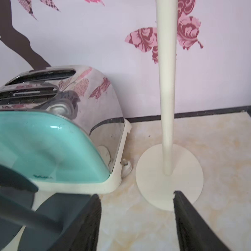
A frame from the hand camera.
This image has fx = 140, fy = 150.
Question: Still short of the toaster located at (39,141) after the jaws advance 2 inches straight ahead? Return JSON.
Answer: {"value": true}

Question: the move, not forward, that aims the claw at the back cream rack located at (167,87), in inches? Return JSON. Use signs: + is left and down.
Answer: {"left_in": -1.4, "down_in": -1.8}

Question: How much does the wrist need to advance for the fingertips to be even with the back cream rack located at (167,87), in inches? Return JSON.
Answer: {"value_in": 4.2}

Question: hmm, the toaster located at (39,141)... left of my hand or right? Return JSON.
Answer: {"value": "left"}

